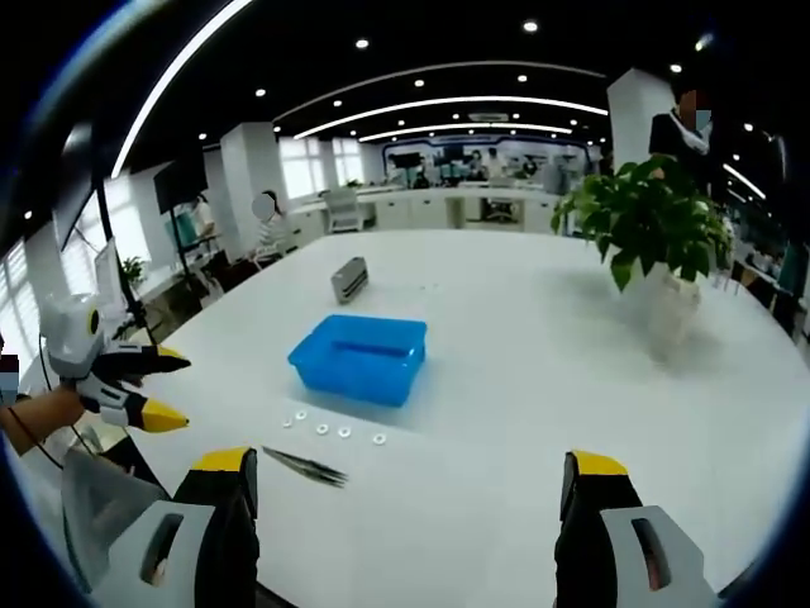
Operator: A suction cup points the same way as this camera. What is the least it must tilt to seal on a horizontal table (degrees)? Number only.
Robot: 62
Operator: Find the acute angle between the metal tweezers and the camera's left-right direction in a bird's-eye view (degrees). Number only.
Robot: 16
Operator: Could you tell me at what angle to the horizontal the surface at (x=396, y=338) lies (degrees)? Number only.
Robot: 80
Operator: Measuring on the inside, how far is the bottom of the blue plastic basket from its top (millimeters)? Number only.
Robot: 51
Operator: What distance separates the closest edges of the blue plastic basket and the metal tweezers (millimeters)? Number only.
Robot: 97
